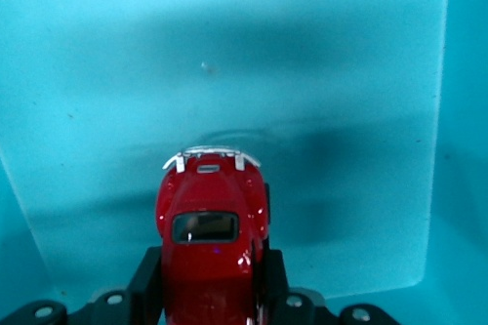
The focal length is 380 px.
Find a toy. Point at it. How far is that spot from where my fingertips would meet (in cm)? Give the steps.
Where the fingertips would meet: at (216, 271), depth ≈ 16.4 cm
Toy: at (212, 201), depth ≈ 13.6 cm
Forward = object depth - fingertip depth = 13.6 - 16.4 = -2.8 cm
Right of the fingertips ≈ 0.0 cm
Down from the fingertips ≈ -3.6 cm
Distance = √(forward² + right² + down²) = √((-2.8)² + 0.0² + (-3.6)²) = 4.6 cm
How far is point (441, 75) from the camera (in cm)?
18.3
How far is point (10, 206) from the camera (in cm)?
19.0
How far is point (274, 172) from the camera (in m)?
0.20
